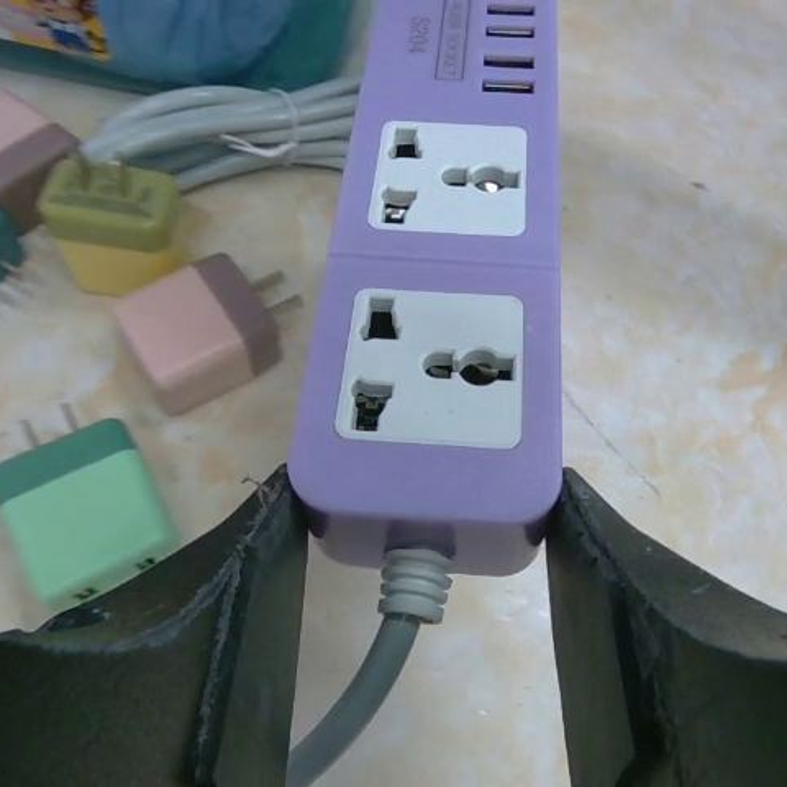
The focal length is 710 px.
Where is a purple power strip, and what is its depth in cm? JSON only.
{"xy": [463, 53], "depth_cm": 17.5}
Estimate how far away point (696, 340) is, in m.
0.300
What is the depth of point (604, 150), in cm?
34.9
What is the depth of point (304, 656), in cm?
21.8
